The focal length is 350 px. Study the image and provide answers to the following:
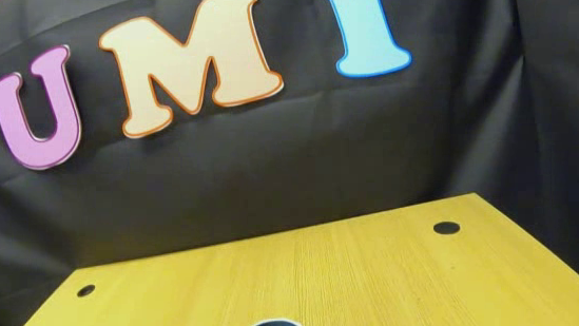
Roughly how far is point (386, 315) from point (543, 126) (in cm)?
76.6

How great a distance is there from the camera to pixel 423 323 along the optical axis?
379 mm

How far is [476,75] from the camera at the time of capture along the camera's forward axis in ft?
2.47

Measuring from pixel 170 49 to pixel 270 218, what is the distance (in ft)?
1.68

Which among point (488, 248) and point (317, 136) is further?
point (317, 136)

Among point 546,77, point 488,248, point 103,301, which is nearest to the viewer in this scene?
point 488,248

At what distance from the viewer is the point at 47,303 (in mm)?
672

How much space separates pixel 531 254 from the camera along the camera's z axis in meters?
0.45

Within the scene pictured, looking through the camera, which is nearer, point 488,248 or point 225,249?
point 488,248

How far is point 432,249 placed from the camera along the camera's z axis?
0.56 metres

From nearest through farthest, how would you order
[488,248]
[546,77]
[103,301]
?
[488,248], [103,301], [546,77]

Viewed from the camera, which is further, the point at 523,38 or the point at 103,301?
the point at 523,38

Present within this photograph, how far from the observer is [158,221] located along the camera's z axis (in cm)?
78.3

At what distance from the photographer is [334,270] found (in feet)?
1.87

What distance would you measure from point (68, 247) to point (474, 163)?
1.14 meters

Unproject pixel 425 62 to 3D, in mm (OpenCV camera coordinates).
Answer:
(309, -282, 728)

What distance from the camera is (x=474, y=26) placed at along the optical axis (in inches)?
28.86

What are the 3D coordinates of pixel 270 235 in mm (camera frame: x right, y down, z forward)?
(-46, 194, 787)

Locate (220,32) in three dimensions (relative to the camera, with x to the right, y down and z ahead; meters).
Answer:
(-0.154, -0.336, 0.698)

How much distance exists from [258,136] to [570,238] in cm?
89.6

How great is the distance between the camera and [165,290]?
62.9 centimetres

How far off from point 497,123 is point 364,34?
1.427 feet

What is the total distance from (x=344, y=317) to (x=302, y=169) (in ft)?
1.35
